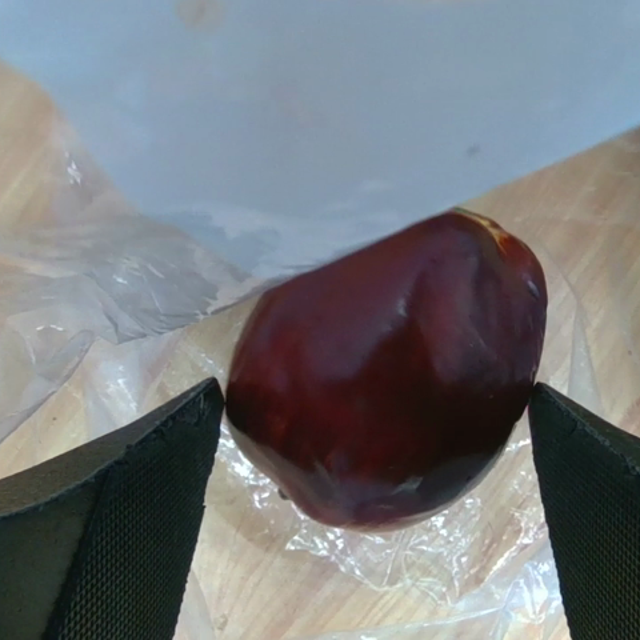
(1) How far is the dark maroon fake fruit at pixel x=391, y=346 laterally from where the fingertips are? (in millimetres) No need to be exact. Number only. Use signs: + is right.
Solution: +4
